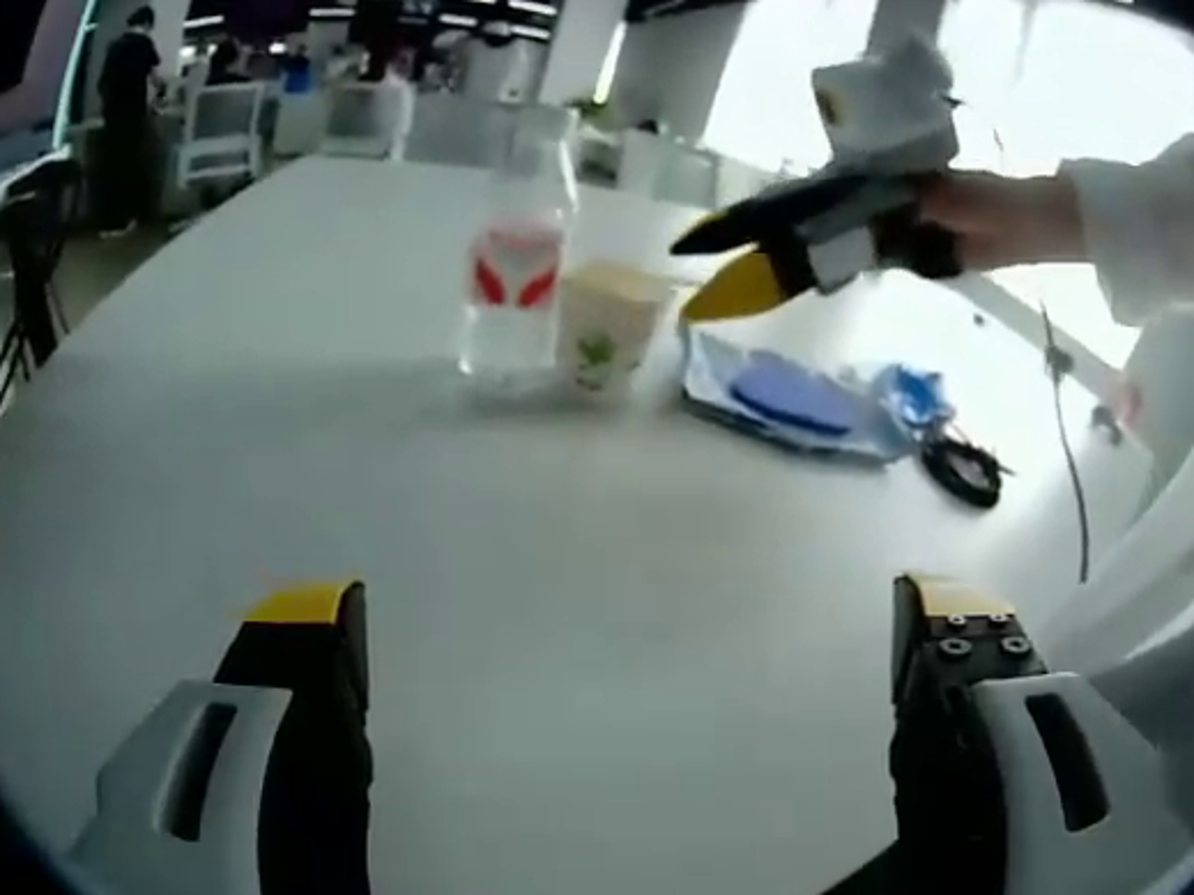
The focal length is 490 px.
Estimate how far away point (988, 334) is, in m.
1.106
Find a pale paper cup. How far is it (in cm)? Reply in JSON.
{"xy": [610, 304], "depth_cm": 27.5}
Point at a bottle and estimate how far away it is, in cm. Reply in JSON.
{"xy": [514, 261], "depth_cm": 24.9}
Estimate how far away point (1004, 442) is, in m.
0.471
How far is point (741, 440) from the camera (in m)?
0.331
